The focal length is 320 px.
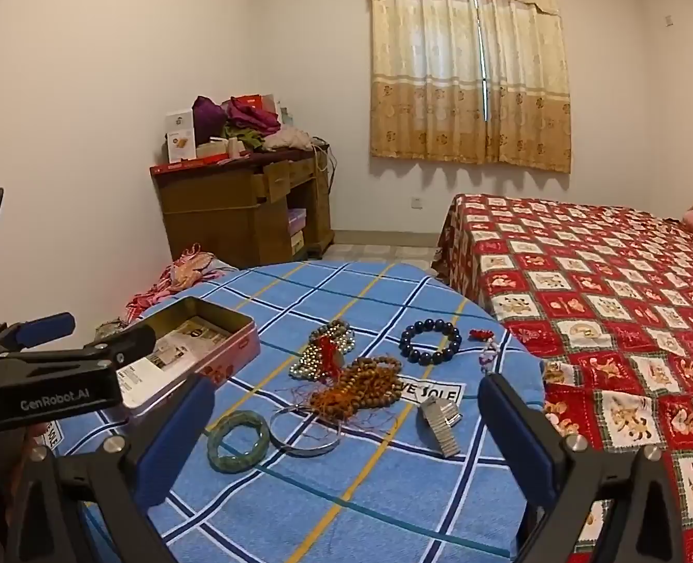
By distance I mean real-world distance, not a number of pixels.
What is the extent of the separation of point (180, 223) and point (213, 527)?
154.0cm

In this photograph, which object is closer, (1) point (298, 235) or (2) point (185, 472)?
(2) point (185, 472)

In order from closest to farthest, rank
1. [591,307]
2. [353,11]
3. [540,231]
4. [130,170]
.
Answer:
[591,307] < [540,231] < [130,170] < [353,11]

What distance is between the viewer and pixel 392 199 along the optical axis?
2328 mm

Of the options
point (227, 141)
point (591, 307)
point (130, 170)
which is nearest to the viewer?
point (591, 307)

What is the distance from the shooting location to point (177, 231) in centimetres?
145.8

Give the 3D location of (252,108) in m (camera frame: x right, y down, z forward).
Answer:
(-0.521, -0.966, 1.528)

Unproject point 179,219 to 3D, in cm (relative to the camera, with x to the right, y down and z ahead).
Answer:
(-83.7, -31.6, 142.3)

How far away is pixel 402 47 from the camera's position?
1.754 m

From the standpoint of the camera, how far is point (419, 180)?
2216 millimetres

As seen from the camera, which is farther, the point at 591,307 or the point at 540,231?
the point at 540,231

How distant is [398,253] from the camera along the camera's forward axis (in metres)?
2.322

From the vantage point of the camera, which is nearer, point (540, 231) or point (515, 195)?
point (540, 231)

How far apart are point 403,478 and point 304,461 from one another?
8.7 cm

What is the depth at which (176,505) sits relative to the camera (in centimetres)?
18.2

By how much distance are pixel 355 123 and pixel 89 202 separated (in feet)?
5.945

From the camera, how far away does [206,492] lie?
20.1 cm

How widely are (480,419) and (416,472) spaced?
0.269ft

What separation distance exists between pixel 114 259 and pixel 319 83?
5.996 ft

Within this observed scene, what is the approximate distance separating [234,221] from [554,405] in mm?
1376

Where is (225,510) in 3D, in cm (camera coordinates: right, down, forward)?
(-9.4, 17.7, 18.7)

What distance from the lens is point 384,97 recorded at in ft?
6.380

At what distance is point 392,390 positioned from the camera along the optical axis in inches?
12.38
